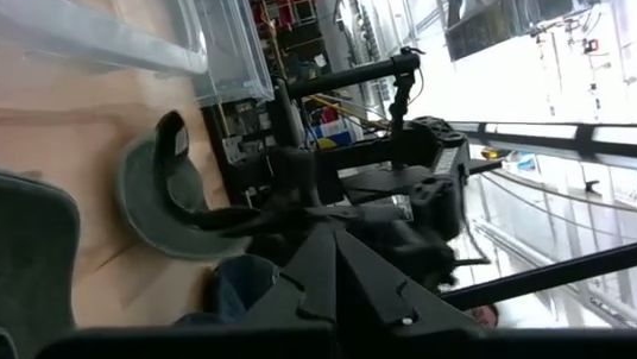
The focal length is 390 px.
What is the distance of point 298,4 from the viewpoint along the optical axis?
3.994 meters

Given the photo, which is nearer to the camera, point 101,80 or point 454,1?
point 101,80

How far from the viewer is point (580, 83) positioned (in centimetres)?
271.7

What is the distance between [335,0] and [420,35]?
971 mm

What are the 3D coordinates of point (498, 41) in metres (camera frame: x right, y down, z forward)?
(1.545, -1.192, 3.359)

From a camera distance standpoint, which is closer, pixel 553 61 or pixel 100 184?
pixel 100 184

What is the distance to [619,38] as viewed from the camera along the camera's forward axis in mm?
2404

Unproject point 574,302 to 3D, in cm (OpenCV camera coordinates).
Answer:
(196.8, 94.7, 302.2)

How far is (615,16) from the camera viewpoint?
2.413 metres

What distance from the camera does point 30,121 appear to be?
0.713ft

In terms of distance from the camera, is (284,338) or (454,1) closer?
(284,338)

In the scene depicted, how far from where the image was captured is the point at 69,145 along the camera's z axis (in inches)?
9.56

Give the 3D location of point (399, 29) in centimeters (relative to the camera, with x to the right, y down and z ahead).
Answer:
(86.8, -161.3, 415.6)

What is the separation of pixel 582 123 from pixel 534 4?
3.142 feet

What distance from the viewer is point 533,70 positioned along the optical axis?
3.080 m

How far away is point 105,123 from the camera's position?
11.23 inches

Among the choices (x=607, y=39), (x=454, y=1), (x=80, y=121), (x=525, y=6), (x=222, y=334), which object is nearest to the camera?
(x=222, y=334)

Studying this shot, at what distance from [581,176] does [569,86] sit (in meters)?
0.707

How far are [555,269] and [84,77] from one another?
31.41 inches

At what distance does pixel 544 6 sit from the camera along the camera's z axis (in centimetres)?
282.1

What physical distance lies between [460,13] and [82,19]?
4264 mm

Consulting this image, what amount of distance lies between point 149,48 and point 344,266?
0.112 metres

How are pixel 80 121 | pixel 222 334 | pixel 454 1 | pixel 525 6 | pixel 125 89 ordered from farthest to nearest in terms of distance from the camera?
pixel 454 1 > pixel 525 6 > pixel 125 89 > pixel 80 121 > pixel 222 334
